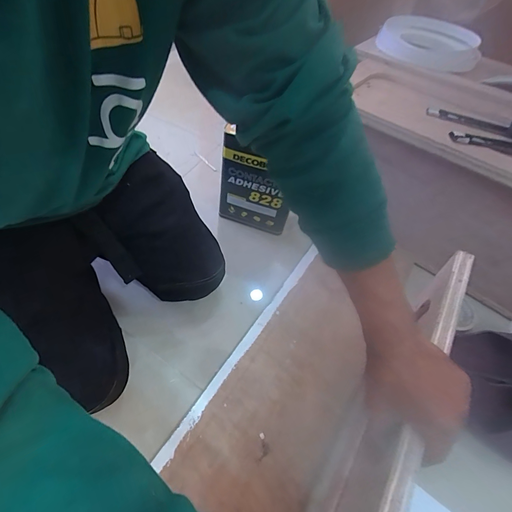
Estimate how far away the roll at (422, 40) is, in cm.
75.0
